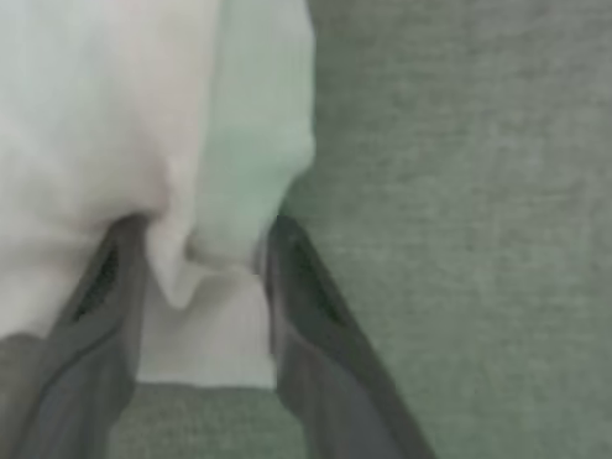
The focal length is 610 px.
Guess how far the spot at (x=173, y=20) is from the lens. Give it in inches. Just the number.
3.2
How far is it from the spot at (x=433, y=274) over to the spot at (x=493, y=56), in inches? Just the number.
1.3
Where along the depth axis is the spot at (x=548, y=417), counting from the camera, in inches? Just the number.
4.3
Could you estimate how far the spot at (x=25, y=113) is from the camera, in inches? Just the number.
3.3
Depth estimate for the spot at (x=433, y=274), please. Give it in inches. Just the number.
3.9
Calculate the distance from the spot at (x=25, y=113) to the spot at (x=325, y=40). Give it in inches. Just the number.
1.8
